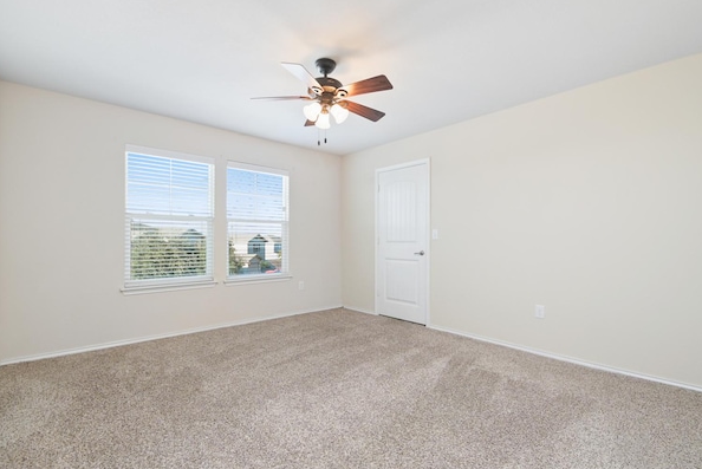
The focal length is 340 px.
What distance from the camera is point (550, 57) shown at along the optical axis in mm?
2538

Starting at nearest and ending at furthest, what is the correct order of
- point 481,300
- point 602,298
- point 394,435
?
point 394,435 < point 602,298 < point 481,300

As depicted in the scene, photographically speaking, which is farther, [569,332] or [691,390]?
[569,332]

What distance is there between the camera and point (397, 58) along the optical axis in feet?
8.47

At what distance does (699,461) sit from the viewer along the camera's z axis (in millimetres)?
1663

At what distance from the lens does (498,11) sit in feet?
6.73

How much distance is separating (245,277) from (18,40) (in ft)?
9.74

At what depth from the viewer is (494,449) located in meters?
1.78

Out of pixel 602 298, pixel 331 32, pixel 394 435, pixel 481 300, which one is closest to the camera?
pixel 394 435

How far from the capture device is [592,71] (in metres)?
2.72

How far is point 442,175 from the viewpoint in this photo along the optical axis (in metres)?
4.12

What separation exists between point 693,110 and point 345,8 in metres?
2.62

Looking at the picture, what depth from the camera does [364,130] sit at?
13.7 feet

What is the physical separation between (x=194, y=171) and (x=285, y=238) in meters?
1.46

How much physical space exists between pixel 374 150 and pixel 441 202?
141 centimetres

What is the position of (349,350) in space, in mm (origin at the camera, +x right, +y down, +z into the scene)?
(-15, 1147, 3383)

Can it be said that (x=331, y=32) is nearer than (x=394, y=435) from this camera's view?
No

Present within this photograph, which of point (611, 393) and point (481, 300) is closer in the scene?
point (611, 393)

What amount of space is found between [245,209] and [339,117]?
235 centimetres

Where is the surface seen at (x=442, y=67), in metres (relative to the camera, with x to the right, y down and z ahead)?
(0.73, -1.32, 2.72)

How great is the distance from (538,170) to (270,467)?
3260 mm

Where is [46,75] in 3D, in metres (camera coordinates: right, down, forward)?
(-2.53, -1.33, 2.90)

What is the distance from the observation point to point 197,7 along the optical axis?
6.78ft
